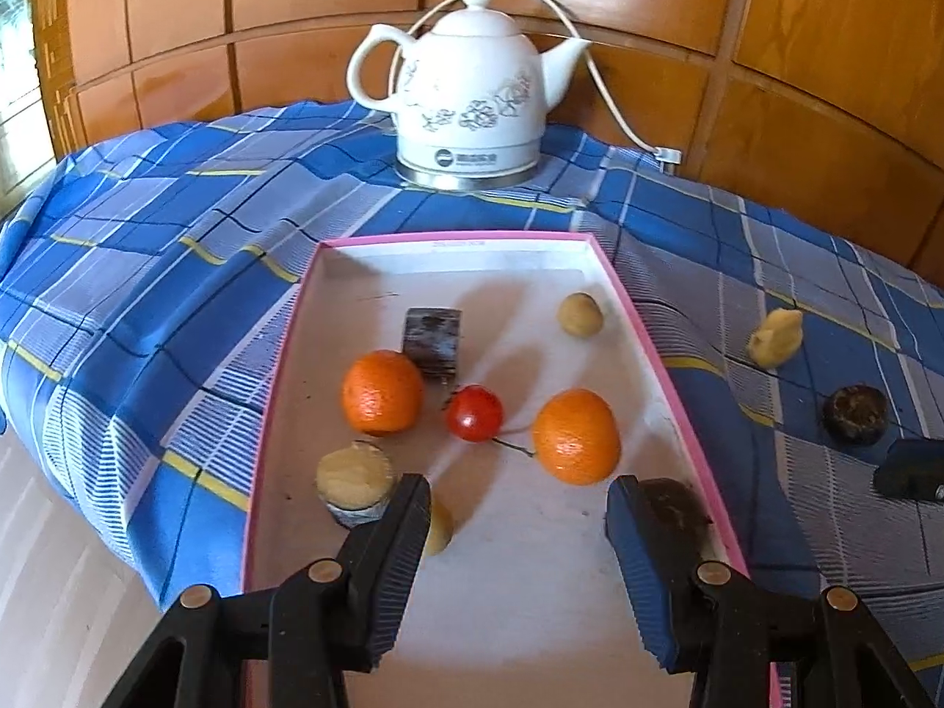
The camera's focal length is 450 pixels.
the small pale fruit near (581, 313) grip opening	0.027 meters
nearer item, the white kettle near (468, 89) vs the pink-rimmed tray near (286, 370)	the pink-rimmed tray
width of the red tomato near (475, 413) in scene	0.027 meters
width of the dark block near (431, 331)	0.028 meters
